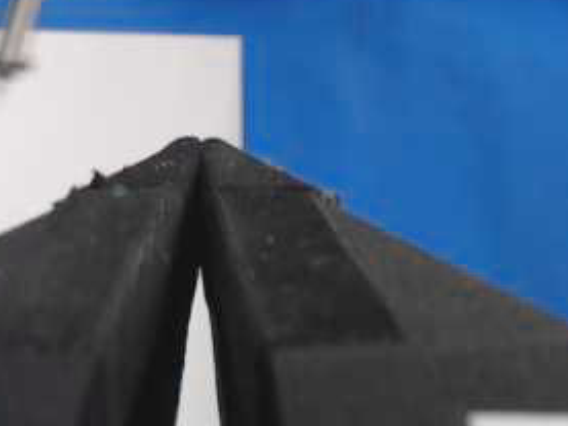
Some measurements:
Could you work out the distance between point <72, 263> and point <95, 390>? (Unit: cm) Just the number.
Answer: 1.8
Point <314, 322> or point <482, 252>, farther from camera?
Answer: point <482, 252>
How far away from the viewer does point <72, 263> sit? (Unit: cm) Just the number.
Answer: 7.9
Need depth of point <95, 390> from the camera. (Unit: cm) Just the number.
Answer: 6.2
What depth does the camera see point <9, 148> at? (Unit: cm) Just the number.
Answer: 58.9
